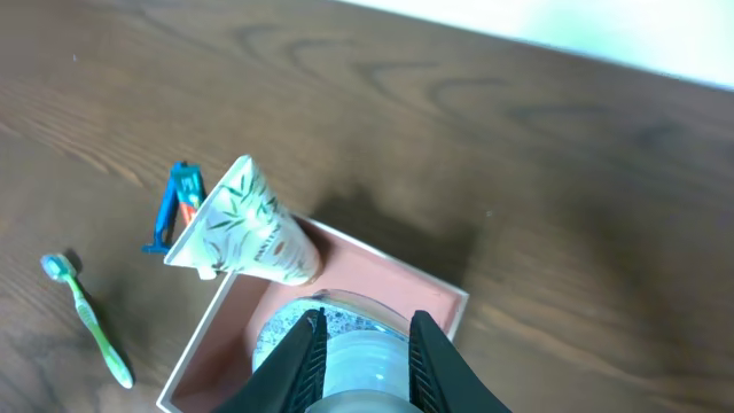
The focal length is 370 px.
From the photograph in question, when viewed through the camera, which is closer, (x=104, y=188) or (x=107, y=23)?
(x=104, y=188)

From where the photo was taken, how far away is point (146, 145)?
486 millimetres

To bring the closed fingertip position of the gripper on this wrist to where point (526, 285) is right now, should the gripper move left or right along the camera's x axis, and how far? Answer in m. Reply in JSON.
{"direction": "right", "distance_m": 0.165}

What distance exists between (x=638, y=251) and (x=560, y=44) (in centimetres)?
25.1

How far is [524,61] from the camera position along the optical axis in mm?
450

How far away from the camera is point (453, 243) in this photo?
0.40 metres

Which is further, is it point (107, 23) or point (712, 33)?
point (107, 23)

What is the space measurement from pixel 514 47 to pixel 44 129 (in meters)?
0.64

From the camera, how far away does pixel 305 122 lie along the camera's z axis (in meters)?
0.47

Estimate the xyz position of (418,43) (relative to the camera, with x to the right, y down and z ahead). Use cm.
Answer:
(7.0, -20.9, 47.8)

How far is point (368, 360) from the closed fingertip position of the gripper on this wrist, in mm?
18

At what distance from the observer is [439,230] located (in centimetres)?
40.3

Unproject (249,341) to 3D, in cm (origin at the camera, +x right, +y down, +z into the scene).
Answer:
(-12.0, 14.3, 39.0)

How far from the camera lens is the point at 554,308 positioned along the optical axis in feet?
1.20

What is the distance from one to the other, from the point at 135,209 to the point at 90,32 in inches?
12.47

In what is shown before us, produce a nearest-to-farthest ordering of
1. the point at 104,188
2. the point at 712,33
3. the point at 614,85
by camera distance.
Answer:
the point at 712,33 < the point at 614,85 < the point at 104,188

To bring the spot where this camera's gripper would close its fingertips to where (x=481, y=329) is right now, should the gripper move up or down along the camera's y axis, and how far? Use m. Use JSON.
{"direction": "down", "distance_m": 0.089}

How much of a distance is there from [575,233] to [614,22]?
0.22 meters

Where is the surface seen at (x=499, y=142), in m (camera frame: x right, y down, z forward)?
(0.155, -0.071, 0.423)

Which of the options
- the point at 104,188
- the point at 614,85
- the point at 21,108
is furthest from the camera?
the point at 21,108

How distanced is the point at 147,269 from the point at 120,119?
0.22 metres

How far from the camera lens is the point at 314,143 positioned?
1.488 feet

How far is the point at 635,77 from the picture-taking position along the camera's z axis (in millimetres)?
425

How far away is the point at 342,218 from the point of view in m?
0.42

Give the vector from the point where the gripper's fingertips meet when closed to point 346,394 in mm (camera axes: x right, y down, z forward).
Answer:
(-4, 7, -13)

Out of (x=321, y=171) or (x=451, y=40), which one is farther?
(x=451, y=40)

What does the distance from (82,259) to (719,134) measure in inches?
28.99
